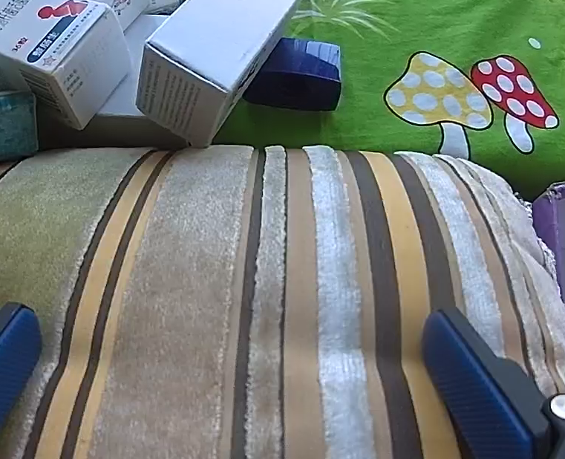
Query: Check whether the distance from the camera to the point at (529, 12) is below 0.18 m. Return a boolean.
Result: False
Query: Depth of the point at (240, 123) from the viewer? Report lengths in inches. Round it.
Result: 9 in
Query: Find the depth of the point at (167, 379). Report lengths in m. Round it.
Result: 0.10 m
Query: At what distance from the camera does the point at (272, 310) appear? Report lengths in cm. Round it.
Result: 11 cm
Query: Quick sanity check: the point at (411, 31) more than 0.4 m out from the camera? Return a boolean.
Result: False
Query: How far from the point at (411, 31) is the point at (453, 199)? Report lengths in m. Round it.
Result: 0.16 m
